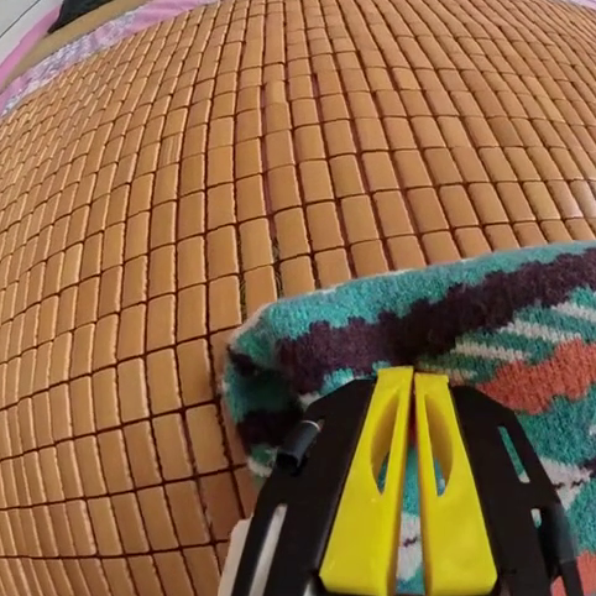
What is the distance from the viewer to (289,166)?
29.9cm

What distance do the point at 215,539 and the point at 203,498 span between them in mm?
27

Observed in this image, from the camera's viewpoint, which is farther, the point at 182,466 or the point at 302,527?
the point at 182,466

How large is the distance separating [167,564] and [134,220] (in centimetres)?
27.0

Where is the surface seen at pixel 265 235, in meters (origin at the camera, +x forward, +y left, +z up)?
(0.274, 0.026, 0.047)

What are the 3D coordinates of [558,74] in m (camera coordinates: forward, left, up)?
(0.327, -0.297, 0.317)

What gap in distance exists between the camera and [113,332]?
0.269 m

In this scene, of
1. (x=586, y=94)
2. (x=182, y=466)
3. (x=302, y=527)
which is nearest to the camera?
(x=302, y=527)

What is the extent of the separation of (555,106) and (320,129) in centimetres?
27.0

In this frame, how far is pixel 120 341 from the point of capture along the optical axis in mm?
263

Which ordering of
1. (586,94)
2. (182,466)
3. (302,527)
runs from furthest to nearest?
(586,94), (182,466), (302,527)

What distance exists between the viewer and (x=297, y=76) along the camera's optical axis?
358 mm

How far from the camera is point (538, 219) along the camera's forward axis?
0.803 feet

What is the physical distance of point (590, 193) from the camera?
0.249 meters

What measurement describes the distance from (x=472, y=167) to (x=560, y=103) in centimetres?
19.1

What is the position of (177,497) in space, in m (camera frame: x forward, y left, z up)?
(0.210, 0.089, -0.124)

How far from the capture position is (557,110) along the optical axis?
29.9 cm

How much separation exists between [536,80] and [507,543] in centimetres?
48.4

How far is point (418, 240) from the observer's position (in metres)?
0.252

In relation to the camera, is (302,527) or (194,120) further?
(194,120)

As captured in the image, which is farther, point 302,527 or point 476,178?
point 476,178

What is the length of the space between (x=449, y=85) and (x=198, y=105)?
0.264 m

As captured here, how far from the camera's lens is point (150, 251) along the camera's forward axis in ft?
0.961
